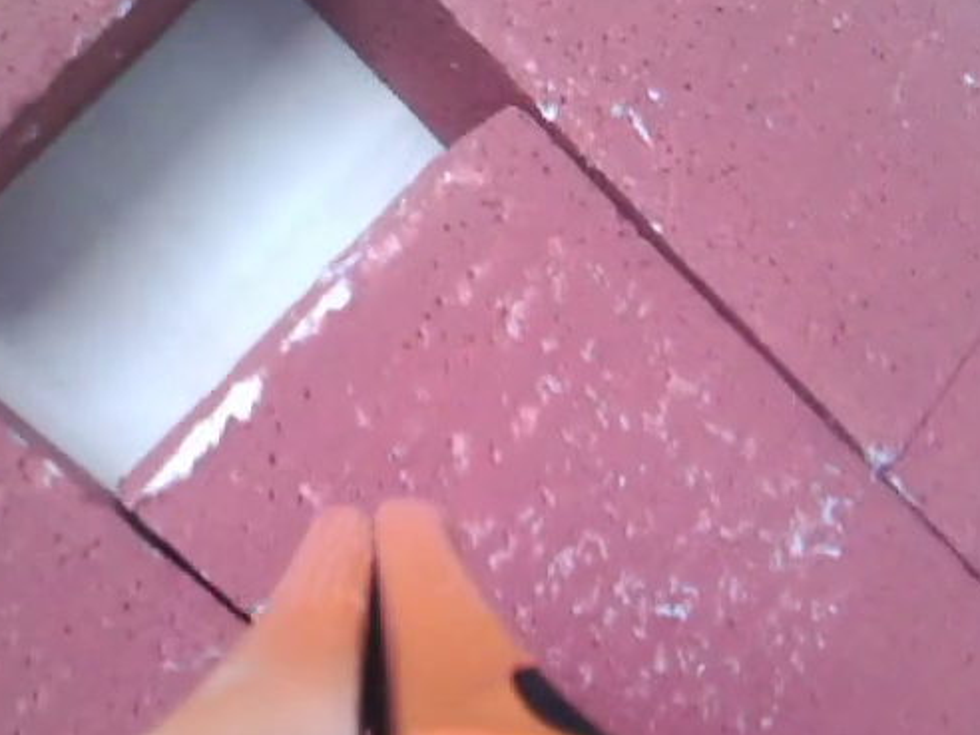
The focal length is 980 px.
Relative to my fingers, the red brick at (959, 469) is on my right.
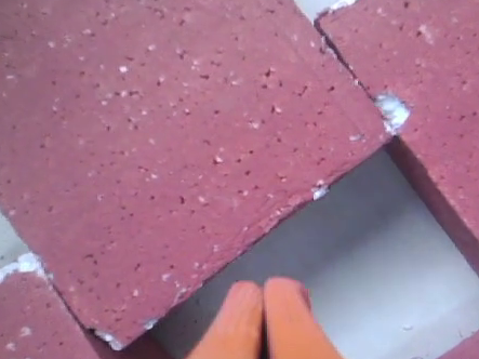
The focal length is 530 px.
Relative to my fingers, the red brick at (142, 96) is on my left.
